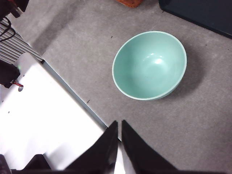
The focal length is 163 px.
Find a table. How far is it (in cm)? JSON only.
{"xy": [203, 120], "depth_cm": 25.3}
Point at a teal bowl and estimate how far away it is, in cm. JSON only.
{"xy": [149, 65], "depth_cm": 31.2}
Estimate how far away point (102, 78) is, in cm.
35.4
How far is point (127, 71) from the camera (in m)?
0.307
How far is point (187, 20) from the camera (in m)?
0.317
